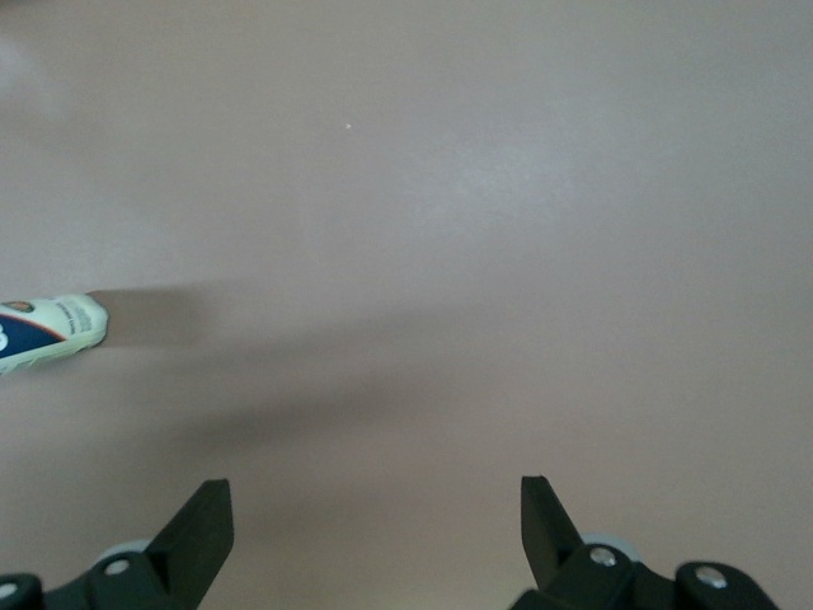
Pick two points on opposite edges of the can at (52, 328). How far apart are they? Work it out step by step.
True size ≈ 6.5 cm
Edges: (49, 299), (56, 357)
Apparent size = sqrt((56 - 49)^2 + (357 - 299)^2) = 58 px
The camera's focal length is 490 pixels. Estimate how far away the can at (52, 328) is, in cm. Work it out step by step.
Depth = focal length * true size / apparent size = 490 * 6.5 / 58 = 54.9 cm
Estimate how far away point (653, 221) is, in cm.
58.7
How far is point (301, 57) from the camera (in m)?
0.578
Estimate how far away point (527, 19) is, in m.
0.563
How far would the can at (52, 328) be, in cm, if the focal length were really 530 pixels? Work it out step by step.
Depth = focal length * true size / apparent size = 530 * 6.5 / 58 = 59.4 cm
